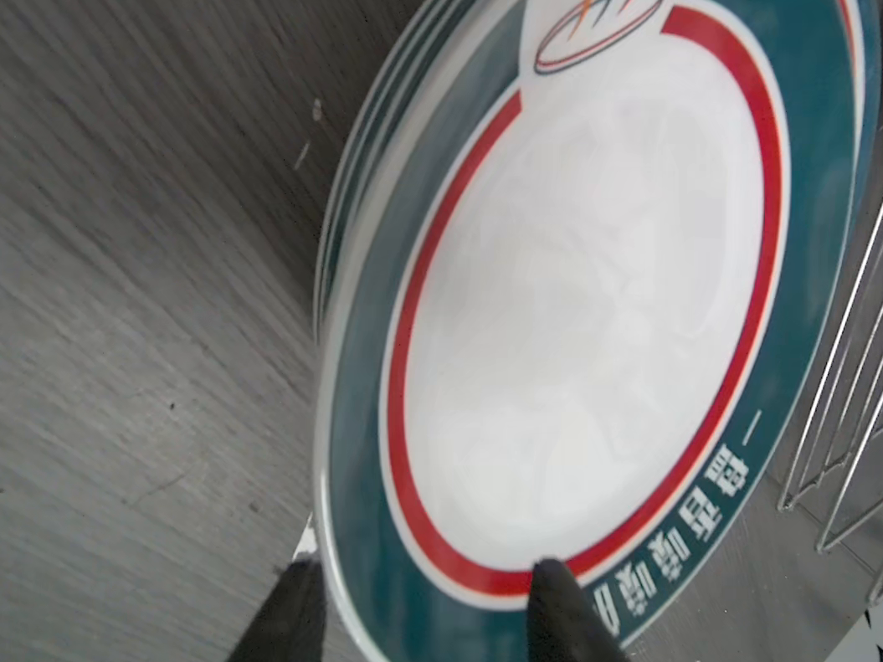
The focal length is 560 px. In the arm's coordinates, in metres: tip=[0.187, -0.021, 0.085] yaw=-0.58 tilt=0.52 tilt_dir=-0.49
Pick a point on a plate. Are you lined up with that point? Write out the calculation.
Plate: at (587, 271)
Going straight down, the gripper lands at: (355, 499)
Gap right in the image ~ 0.088 m
Gap up in the image ~ 0.017 m
Image right, in the arm's axes = (cos(yaw), sin(yaw)) = (cos(-0.58), sin(-0.58)) = (0.836, -0.548)
Image up, in the arm's axes = (-sin(yaw), cos(yaw)) = (0.548, 0.836)
Move = gap right * image right + gap up * image up = 0.088 * (0.836, -0.548) + 0.017 * (0.548, 0.836) = (0.083, -0.034) m
New position = tip + move = (0.187, -0.021) + (0.083, -0.034) = (0.270, -0.055) m
Distance to move = sqrt(0.083**2 + (-0.034)**2) = 0.090 m
Lined up (within 0.02 m)? 0.090 >= 0.02, so no
